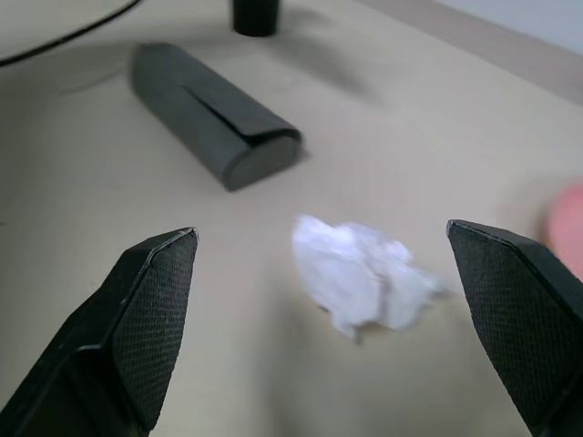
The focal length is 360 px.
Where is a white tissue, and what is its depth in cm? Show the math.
Location: (359, 273)
Endpoints: (300, 217), (408, 325)
Apparent size = sqrt((408 - 300)**2 + (325 - 217)**2) = 153 px
Real size ~ 7.5 cm
Distance = focal length * real size / apparent size = 360 * 7.5 / 153 = 17.6 cm
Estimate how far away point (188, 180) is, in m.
0.239
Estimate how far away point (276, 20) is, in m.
0.459
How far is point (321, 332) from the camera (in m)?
0.167
